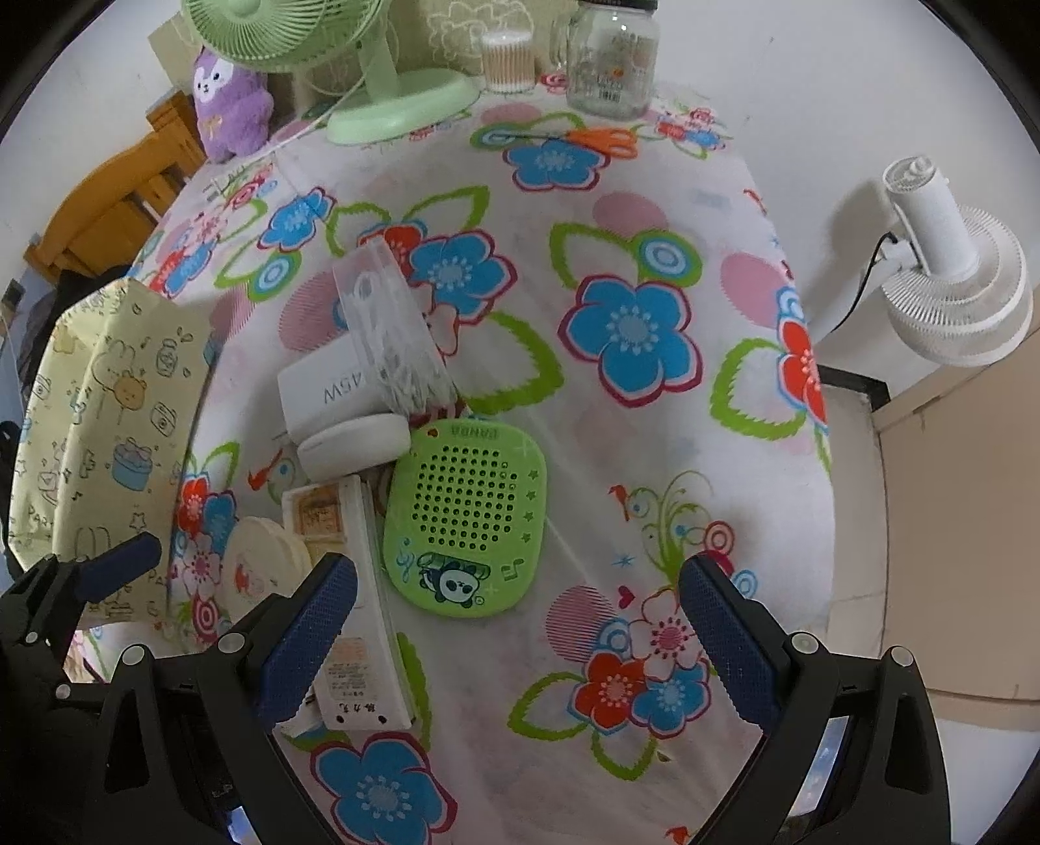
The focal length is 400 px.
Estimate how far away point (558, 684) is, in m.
0.16
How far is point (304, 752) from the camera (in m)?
0.15
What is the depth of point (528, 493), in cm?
17.9
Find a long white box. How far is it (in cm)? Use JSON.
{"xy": [370, 639], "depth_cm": 15.3}
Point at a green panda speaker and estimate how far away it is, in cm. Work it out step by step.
Pixel: (465, 520)
Endpoints: (450, 617), (480, 420)
Span in pixels = √((480 − 450)² + (617 − 420)²) = 199 px
Real span ≈ 9.3 cm
Depth = focal length × real span / span in pixels = 400 × 9.3 / 199 = 18.7 cm
